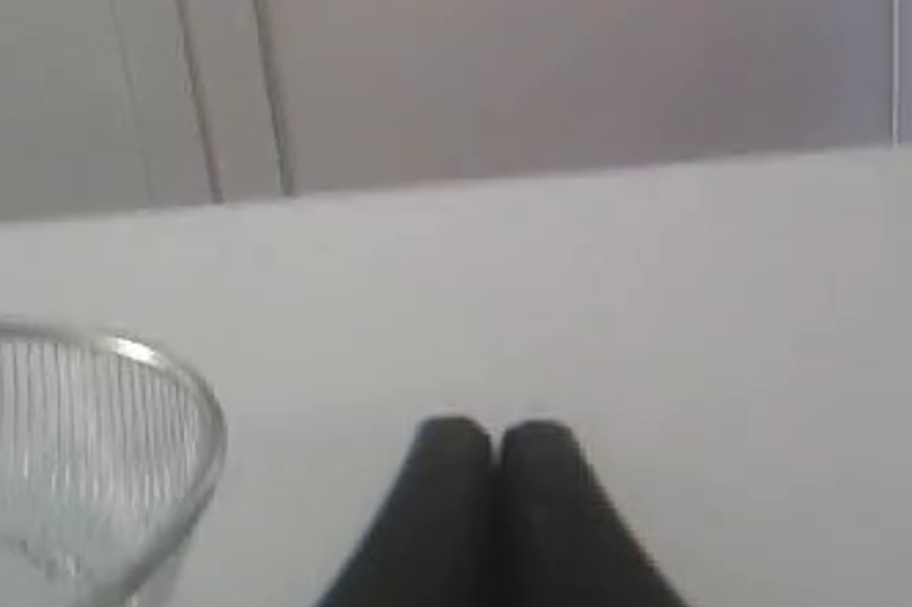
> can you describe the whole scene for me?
two dark gripper fingers point into the view from the bottom, over a pale, mostly bare surface. a see-through container with a ribbed inside and a shiny rim is cut off at the left edge. behind the surface there's a greyish backdrop with a few upright lines.
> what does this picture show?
a robot gripper's dark fingers over a plain whitish surface, with part of a clear, ribbed round container on the left.
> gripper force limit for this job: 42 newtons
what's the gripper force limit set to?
the gripper force limit is 42 newtons.
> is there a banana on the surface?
no, there isn't one
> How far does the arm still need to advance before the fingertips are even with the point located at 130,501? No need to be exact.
0.29 m
